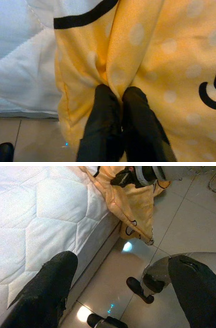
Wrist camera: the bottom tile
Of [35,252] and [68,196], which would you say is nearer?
[35,252]

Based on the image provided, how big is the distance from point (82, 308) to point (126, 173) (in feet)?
2.281

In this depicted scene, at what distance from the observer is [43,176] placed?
35.3cm

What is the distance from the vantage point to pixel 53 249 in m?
0.323

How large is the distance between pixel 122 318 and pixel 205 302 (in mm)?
792

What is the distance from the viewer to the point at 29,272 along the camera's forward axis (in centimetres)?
29.3

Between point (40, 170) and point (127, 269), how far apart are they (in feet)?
2.231

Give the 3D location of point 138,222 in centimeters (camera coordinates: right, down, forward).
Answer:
(11.2, -8.9, 53.6)

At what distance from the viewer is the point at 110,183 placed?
15.51 inches

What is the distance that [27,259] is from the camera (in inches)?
11.51

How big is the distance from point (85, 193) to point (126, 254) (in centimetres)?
59.8

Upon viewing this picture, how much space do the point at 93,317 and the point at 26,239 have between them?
0.553 meters

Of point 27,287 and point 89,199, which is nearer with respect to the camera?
point 27,287

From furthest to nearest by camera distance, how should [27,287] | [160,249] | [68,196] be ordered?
[160,249]
[68,196]
[27,287]

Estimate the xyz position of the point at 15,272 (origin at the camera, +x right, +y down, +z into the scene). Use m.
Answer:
(-0.180, 0.049, 0.281)

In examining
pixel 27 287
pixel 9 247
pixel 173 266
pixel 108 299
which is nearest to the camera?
pixel 27 287

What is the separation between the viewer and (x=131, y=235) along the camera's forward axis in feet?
2.474

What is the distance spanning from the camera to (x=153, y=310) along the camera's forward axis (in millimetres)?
798

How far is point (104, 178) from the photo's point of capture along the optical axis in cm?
38.2

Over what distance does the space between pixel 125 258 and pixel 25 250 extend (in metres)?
0.676

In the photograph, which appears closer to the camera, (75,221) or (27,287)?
(27,287)

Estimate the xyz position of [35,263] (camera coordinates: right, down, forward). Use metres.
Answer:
(-0.151, 0.034, 0.300)

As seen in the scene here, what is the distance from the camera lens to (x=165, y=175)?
280 millimetres
